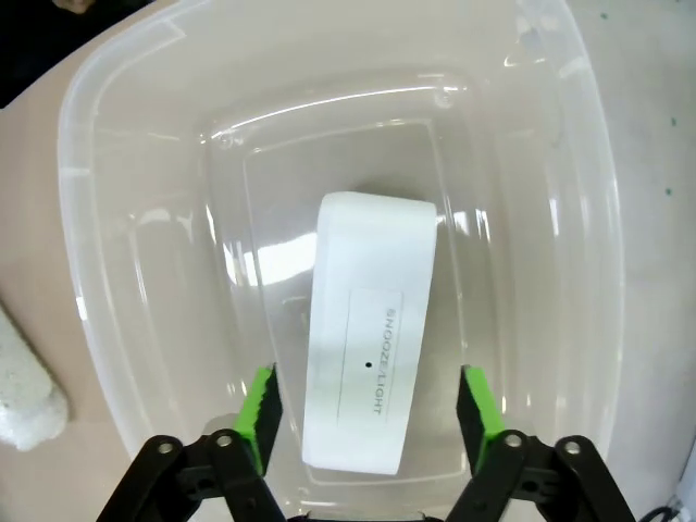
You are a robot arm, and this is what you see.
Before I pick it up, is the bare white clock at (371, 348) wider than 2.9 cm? yes
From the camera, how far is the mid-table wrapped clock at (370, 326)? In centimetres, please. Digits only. 15.6
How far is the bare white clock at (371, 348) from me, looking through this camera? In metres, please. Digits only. 0.158
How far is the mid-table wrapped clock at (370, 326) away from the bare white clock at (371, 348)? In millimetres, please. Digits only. 9
